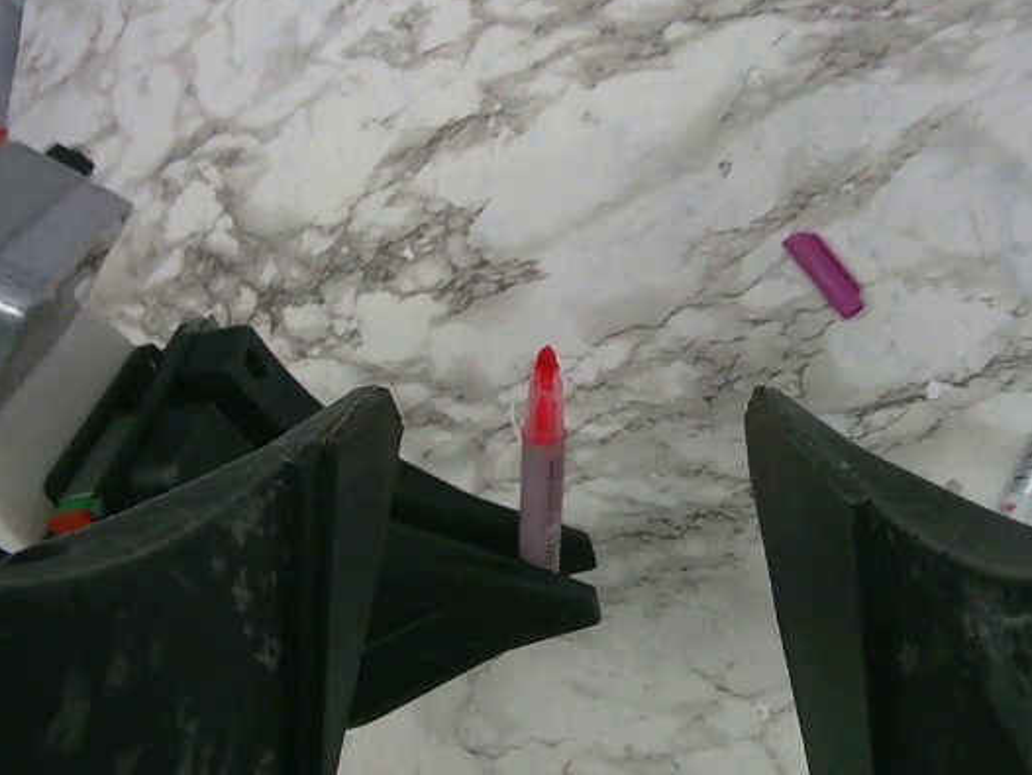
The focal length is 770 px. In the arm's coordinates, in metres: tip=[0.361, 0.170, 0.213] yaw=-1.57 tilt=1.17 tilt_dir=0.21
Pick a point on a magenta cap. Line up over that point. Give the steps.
Magenta cap: pixel (809, 250)
Spot straight below the gripper: (804, 457)
Gap right in the picture ≈ 0.011 m
Gap up in the picture ≈ 0.085 m
Picture right, in the arm's axes = (cos(yaw), sin(yaw)) = (cos(-1.57), sin(-1.57)) = (0.001, -1.000)
Picture up, in the arm's axes = (-sin(yaw), cos(yaw)) = (1.000, 0.001)
Move = gap right × picture right + gap up × picture up = 0.011 × (0.001, -1.000) + 0.085 × (1.000, 0.001) = (0.085, -0.011) m
Target = tip + move = (0.361, 0.170) + (0.085, -0.011) = (0.446, 0.159) m
Distance to move = √(0.085² + (-0.011)²) = 0.086 m
Already lined up (within 0.02 m)? 0.086 ≥ 0.02, so no
